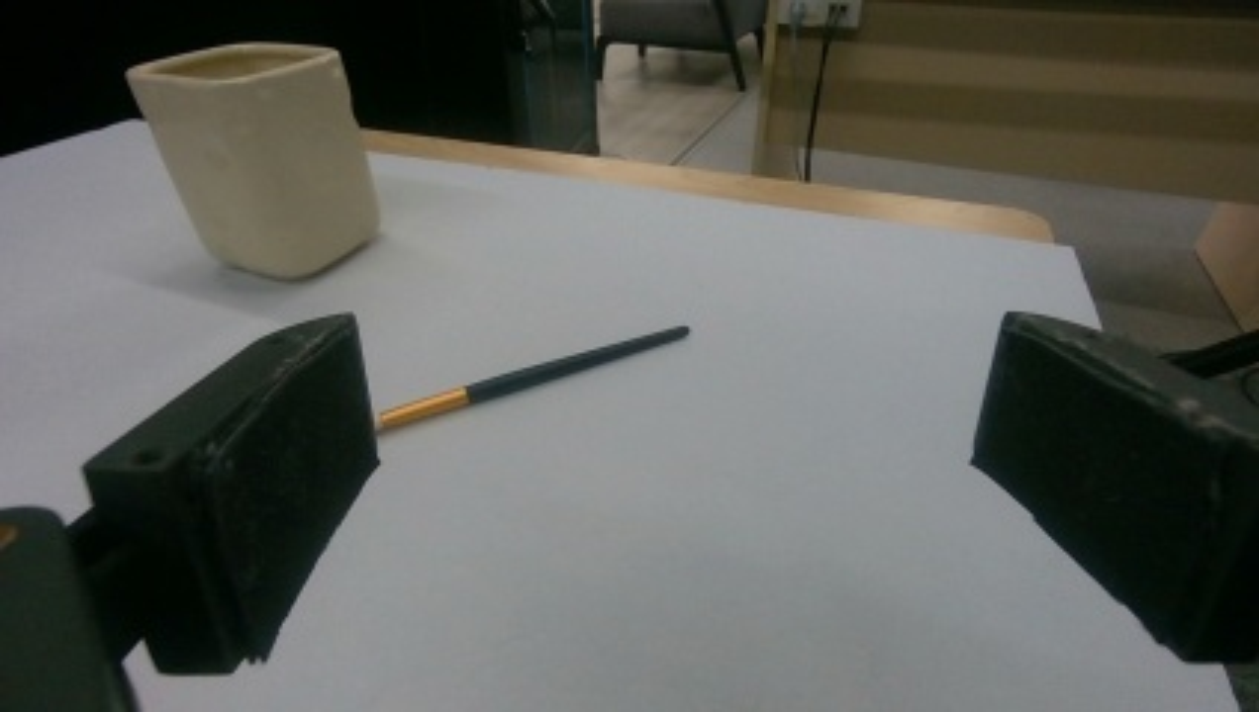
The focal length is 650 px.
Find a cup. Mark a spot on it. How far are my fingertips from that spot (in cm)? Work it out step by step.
Where the fingertips would meet: pixel (679, 405), depth ≈ 11.2 cm
Cup: pixel (265, 158), depth ≈ 31.6 cm
Ahead = object depth − fingertip depth = 31.6 − 11.2 = 20.4 cm
Right of the fingertips ≈ -18.8 cm
Down from the fingertips ≈ -10.7 cm
Total distance = √(ahead² + right² + down²) = √(20.4² + (-18.8)² + (-10.7)²) = 29.7 cm
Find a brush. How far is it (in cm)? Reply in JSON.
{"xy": [535, 375], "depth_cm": 28.2}
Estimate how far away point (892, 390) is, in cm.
27.0
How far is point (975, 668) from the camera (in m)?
0.174
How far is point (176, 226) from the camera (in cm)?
43.0
